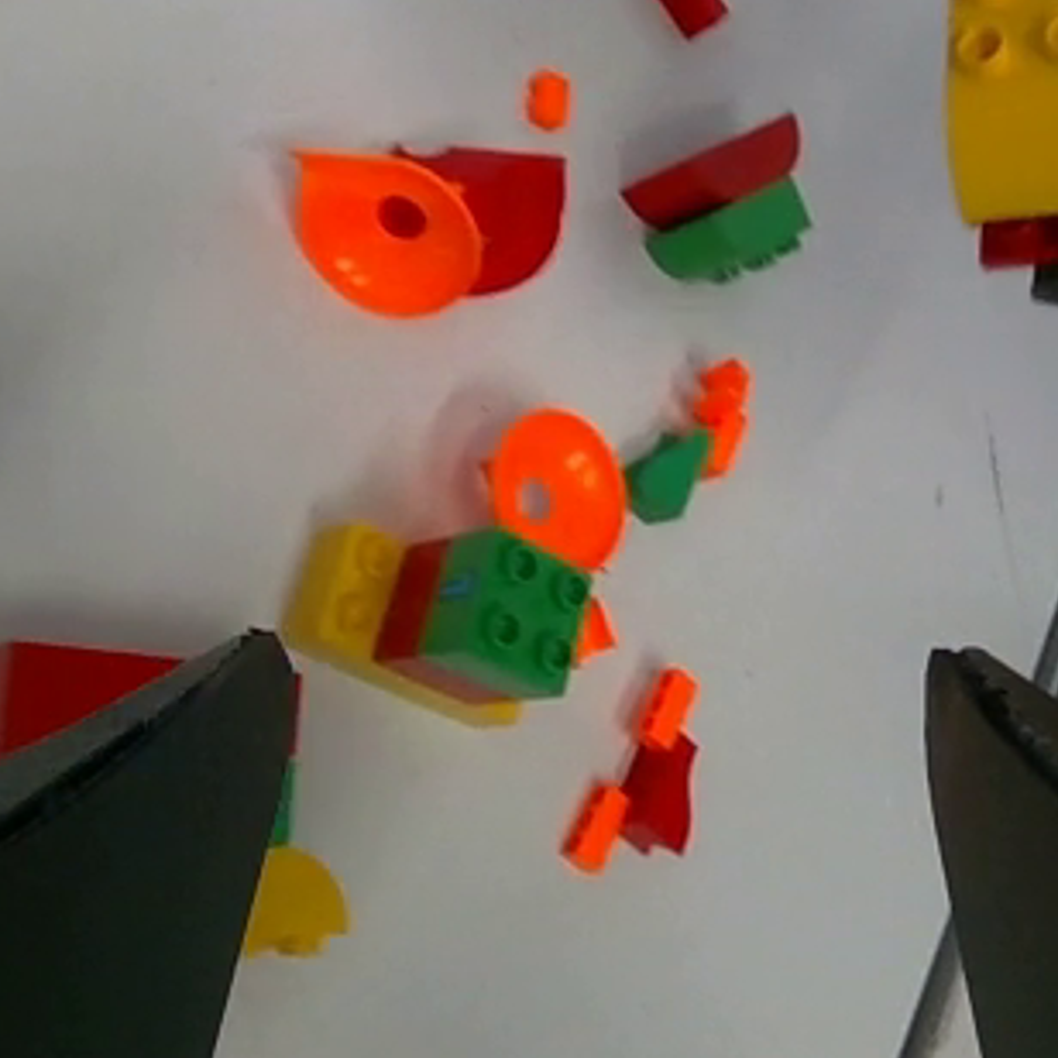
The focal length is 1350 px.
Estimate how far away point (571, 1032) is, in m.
0.38
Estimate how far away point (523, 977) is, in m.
0.37
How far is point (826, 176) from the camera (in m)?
0.52
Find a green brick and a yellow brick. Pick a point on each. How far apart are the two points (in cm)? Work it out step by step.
Green brick: pixel (510, 602), depth ~ 31.3 cm
Yellow brick: pixel (1039, 49), depth ~ 25.2 cm
Difference in the image plane ~ 15.1 cm
Depth difference = 31.3 - 25.2 = 6.1 cm
Total distance = sqrt(difference in the image plane**2 + depth difference**2) = sqrt(15.1**2 + 6.1**2) = 16.3 cm
